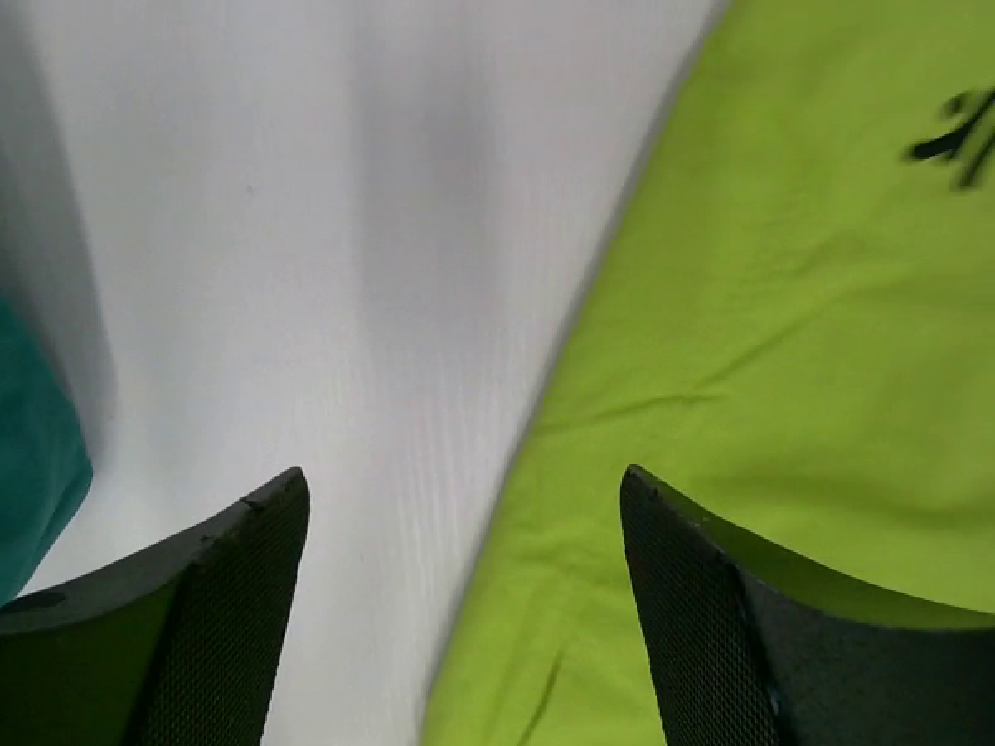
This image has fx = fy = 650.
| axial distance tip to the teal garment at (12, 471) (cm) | 6 |
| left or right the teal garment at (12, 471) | left |
